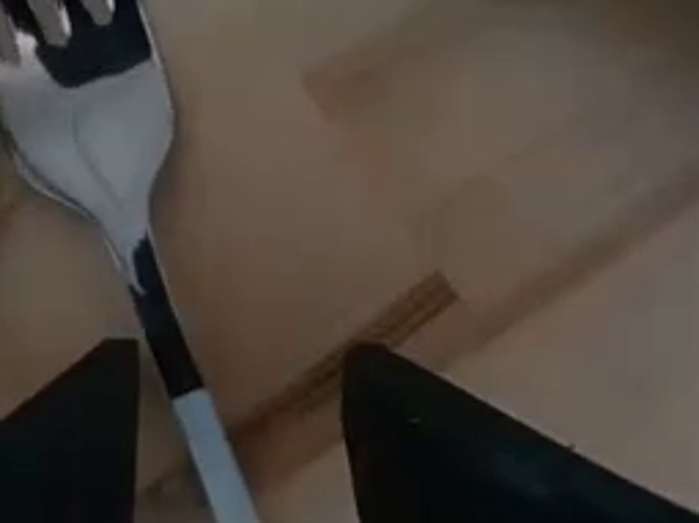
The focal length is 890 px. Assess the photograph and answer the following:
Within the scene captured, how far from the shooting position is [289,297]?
0.346 ft

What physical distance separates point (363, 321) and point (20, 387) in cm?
4.2

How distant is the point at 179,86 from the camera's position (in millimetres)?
99

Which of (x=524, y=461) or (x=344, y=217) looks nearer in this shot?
(x=524, y=461)

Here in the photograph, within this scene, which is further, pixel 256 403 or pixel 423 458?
pixel 256 403

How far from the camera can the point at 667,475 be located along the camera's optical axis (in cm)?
11.8

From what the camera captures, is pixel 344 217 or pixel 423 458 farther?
pixel 344 217

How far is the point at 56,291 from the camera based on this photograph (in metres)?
0.10

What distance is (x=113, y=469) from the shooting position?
83mm

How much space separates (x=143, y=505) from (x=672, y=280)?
6.8 centimetres

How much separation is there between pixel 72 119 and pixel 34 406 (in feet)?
0.11

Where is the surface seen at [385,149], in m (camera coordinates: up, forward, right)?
(0.013, 0.104, 0.004)

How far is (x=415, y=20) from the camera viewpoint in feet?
0.34

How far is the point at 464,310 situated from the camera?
0.359 feet

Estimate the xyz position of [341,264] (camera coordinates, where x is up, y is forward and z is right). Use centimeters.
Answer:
(0.0, 10.6, -0.1)

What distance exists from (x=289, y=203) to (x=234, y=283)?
11 millimetres

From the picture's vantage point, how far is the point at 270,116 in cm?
10.1

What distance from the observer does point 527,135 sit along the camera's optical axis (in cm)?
10.7

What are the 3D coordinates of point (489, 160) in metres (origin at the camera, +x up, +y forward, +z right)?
(0.012, 0.107, 0.015)

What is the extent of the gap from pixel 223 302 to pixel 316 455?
22 millimetres

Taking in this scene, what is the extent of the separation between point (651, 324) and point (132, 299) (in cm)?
6.1
